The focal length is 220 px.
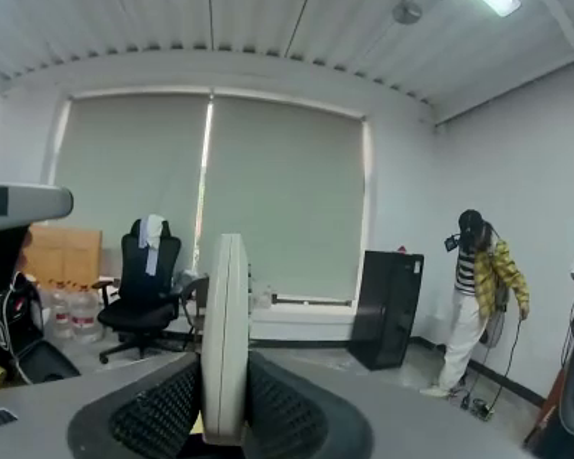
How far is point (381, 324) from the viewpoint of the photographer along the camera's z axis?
81.05 inches

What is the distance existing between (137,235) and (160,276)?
45.0 cm

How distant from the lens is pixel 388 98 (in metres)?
2.71

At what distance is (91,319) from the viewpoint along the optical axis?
4.595 feet

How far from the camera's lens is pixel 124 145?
1986 millimetres

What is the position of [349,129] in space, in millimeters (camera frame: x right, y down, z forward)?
(832, -1257, 2746)

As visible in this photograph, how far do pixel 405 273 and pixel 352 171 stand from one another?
132.3 centimetres

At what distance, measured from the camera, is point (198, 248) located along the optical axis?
224.9 centimetres

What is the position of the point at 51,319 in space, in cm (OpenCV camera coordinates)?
(-207.7, 82.4, 112.0)

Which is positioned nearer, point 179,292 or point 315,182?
point 179,292

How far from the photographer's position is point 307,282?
256.4 centimetres

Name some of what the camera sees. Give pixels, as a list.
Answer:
- remote control (221, 322)

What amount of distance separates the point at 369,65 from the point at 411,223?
191.2cm

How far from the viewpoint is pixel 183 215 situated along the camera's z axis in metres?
2.20

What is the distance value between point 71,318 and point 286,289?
7.616 feet

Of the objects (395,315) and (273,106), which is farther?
(273,106)

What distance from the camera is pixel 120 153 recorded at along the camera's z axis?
1968 millimetres
